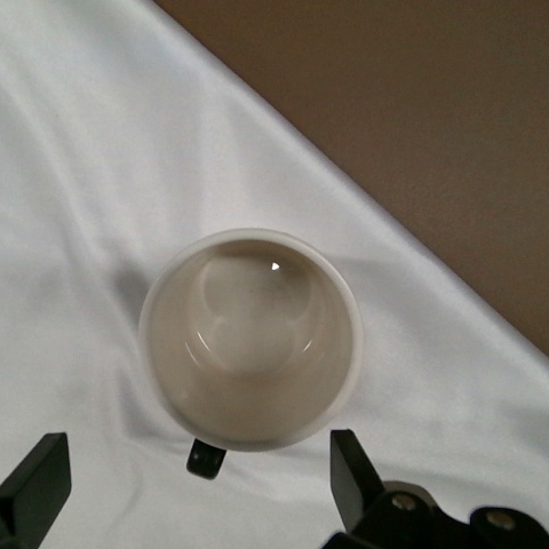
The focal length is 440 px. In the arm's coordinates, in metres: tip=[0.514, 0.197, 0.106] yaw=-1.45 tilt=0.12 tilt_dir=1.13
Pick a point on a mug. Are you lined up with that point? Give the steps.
Mug: pixel (251, 339)
Where the gripper would land: (223, 380)
Error right in the image ≈ 0.015 m
Error up in the image ≈ 0.020 m
Image right, in the arm's axes = (cos(yaw), sin(yaw)) = (cos(-1.45), sin(-1.45)) = (0.121, -0.993)
Image up, in the arm's axes = (-sin(yaw), cos(yaw)) = (0.993, 0.121)
Move = error right * image right + error up * image up = 0.015 * (0.121, -0.993) + 0.020 * (0.993, 0.121) = (0.022, -0.012) m
Goal = tip + move = (0.514, 0.197) + (0.022, -0.012) = (0.536, 0.185) m
Distance to move = sqrt(0.022^2 + (-0.012)^2) = 0.025 m
Lined up (within 0.02 m)? 0.025 >= 0.02, so no
